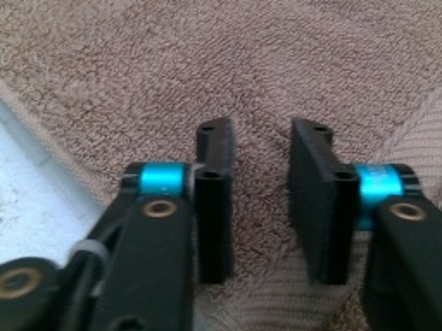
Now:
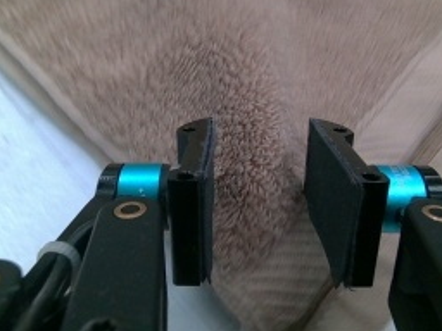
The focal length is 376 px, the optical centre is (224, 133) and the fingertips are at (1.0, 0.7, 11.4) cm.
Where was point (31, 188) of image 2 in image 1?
[44, 248]
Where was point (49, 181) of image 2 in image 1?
[63, 239]
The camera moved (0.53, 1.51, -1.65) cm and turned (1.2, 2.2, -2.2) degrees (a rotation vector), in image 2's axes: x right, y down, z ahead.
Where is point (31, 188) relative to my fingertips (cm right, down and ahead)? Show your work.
In image 1: (44, 248)
Lens distortion: small
With the camera's turn undone = (44, 248) rotated by (-1.2, -2.2, 2.2) degrees = (20, 252)
Disparity in y = 252 - 188 = 64 px
Pixels from centre = 252 - 133 = 119 px
Depth = (focal length * move down - pixels from centre * move ahead) / disparity = (376 * 1.51 - 119 * (-1.65)) / 64 = (567.76 - (-196.35)) / 64 = 764.11 / 64 = 11.9 cm
Right of the camera = (x - centre x) * depth / focal length = (31 - 224) * 11.9 / 376 = -6.1 cm
Down from the camera = (y - centre y) * depth / focal length = (188 - 133) * 11.9 / 376 = 1.7 cm
From the fingertips = (right, down, depth) - fingertips = (-6.1, 1.7, 11.9) - (1.0, 0.7, 11.4) = (-7.1, 1.0, 0.5) cm
If I closed now, would that point be between the fingertips? no
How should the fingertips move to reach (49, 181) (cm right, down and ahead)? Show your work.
In image 1: (63, 239)
Lens distortion: small
With the camera's turn undone = (63, 239) rotated by (-1.2, -2.2, 2.2) degrees = (40, 243)
Disparity in y = 243 - 181 = 62 px
Pixels from centre = 243 - 133 = 110 px
Depth = (focal length * move down - pixels from centre * move ahead) / disparity = (376 * 1.51 - 110 * (-1.65)) / 62 = (567.76 - (-181.5)) / 62 = 749.26 / 62 = 12.1 cm
Right of the camera = (x - centre x) * depth / focal length = (49 - 224) * 12.1 / 376 = -5.6 cm
Down from the camera = (y - centre y) * depth / focal length = (181 - 133) * 12.1 / 376 = 1.5 cm
From the fingertips = (right, down, depth) - fingertips = (-5.6, 1.5, 12.1) - (1.0, 0.7, 11.4) = (-6.6, 0.8, 0.7) cm
If I closed now, would that point be between the fingertips? no
